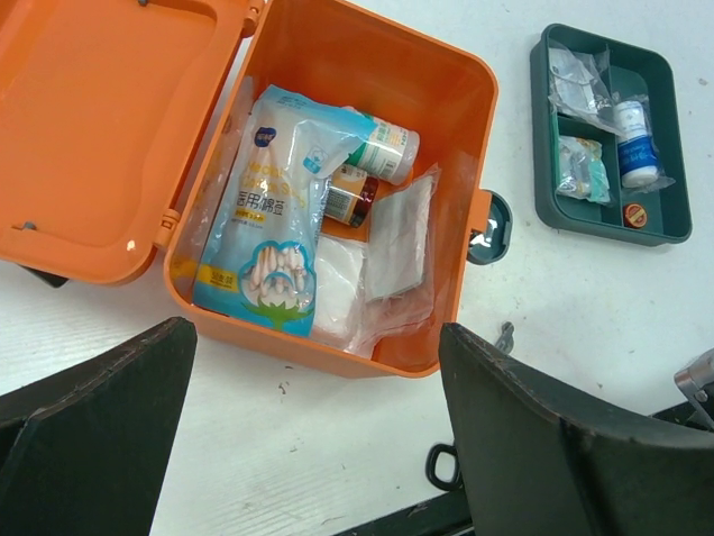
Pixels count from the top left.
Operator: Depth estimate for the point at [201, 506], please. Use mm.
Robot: Roughly 319 mm from the viewpoint.
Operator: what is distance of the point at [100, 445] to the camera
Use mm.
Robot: It's about 89 mm away.
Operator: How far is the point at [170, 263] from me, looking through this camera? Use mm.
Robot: Maybe 237 mm.
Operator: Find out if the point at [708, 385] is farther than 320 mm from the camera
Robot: No
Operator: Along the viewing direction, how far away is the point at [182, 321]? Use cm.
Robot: Roughly 13.9 cm.
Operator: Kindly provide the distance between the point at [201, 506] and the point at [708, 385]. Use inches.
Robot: About 12.0 in.
